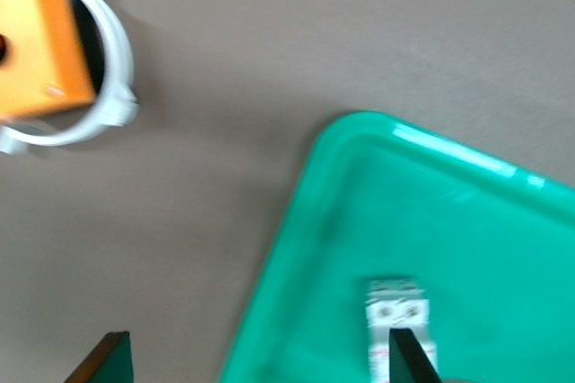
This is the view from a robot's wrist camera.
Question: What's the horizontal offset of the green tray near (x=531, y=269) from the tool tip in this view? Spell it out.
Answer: Right: eighteen centimetres

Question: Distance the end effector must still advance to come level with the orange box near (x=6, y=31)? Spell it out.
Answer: Twelve centimetres

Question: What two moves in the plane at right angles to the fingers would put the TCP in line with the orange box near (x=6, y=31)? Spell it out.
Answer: Left: sixteen centimetres, then up: fourteen centimetres

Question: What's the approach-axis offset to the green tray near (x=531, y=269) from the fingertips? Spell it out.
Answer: Thirteen centimetres

